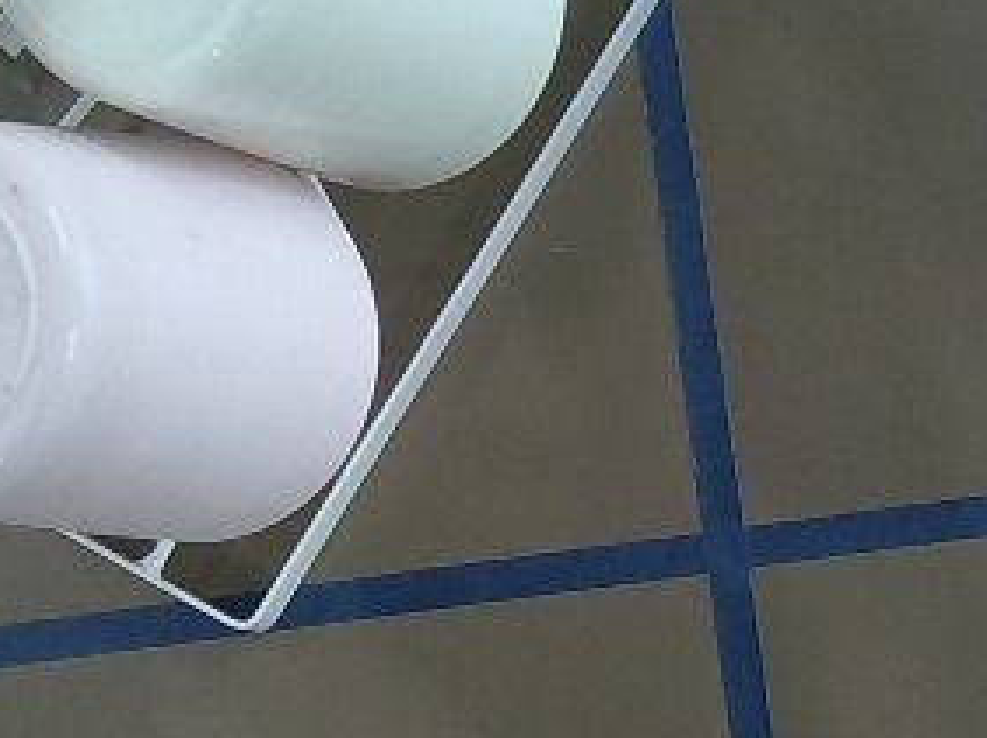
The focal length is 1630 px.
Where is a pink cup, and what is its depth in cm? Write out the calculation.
Pixel: (29, 327)
Opposite edges: (47, 522), (80, 135)
Size in the image = √((80 − 47)² + (522 − 135)²) = 388 px
True size ≈ 5.9 cm
Distance = focal length × true size / size in the image = 1630 × 5.9 / 388 = 24.8 cm
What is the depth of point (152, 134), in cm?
27.1
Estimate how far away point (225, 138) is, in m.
0.269
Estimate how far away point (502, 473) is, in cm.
39.3
